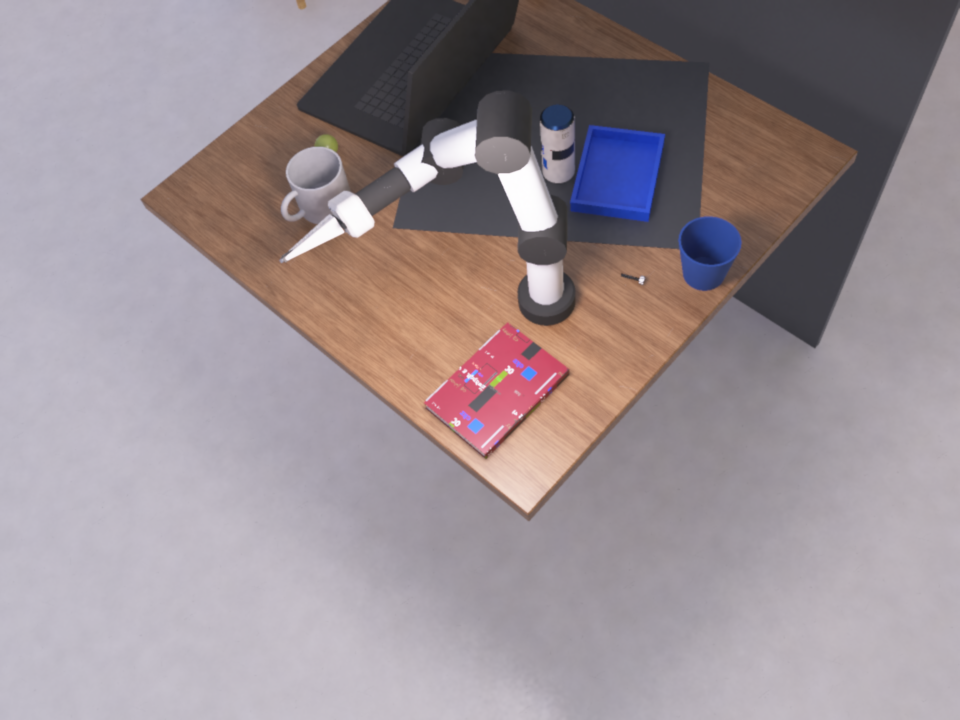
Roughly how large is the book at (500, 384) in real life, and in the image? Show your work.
Actual size ≈ 18.2 cm
Endpoints: (454, 431), (539, 346)
Size in pixels = √((539 − 454)² + (431 − 346)²) = 120 px
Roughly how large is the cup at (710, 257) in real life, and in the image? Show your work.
Actual size ≈ 10.8 cm
Endpoints: (710, 216), (710, 289)
Size in pixels = 289 − 216 = 73 px
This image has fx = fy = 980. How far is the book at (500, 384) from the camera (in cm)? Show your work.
Depth = focal length × actual size / size in pixels = 980 × 18.2 / 120 = 148.6 cm
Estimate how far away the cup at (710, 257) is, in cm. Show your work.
Depth = focal length × actual size / size in pixels = 980 × 10.8 / 73 = 145.0 cm
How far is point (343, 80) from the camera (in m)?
1.765
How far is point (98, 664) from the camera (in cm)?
219.1
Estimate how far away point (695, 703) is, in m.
2.038
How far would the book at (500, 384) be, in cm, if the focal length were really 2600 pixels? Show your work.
Depth = focal length × actual size / size in pixels = 2600 × 18.2 / 120 = 394.3 cm
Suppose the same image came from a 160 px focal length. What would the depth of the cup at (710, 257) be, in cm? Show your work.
Depth = focal length × actual size / size in pixels = 160 × 10.8 / 73 = 23.7 cm
